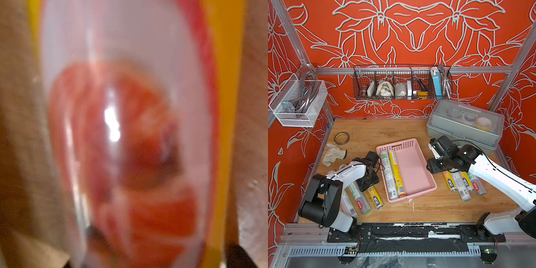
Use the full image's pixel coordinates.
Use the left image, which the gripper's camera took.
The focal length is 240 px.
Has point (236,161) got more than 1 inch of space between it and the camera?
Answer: yes
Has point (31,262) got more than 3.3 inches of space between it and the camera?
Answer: yes
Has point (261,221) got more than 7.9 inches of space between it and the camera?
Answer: no
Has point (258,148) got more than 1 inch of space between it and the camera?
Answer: yes
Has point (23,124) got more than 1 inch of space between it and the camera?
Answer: yes
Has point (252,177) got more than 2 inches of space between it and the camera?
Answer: yes
